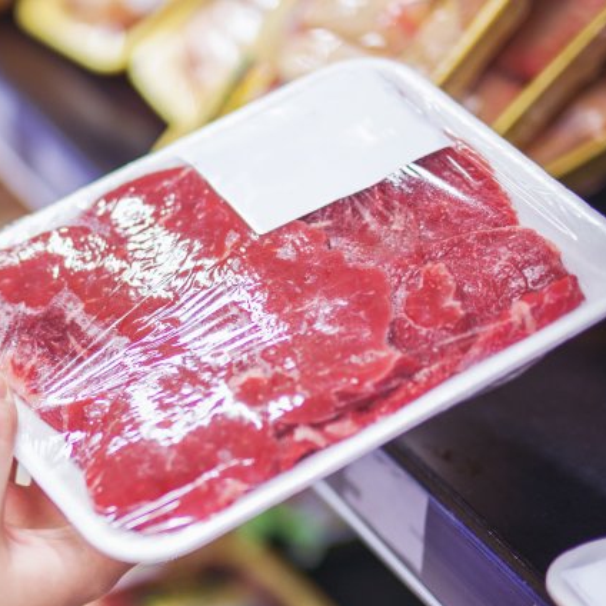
What's the distance to the packaged meat tray near 269,305 from the camera position? Round it. Roughly 62 centimeters.
The white label near 315,147 is how far from the camera? Round it. Roughly 66 centimeters.
What's the camera depth reading for the surface at 183,226? Round it. Roughly 65 centimeters.
distance camera the surface at 147,260
Round it. Roughly 65 centimeters.
what depth is the surface at 356,256 at
Round it. Roughly 63 centimeters.
depth from camera for the surface at 522,217
Round it. Roughly 64 centimeters.
